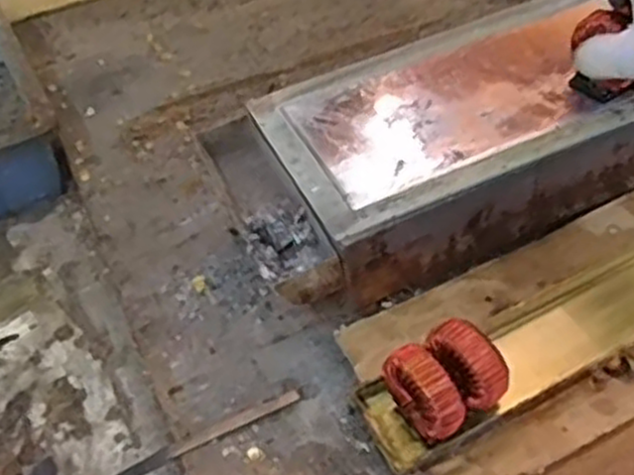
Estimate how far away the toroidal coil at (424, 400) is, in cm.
43.8
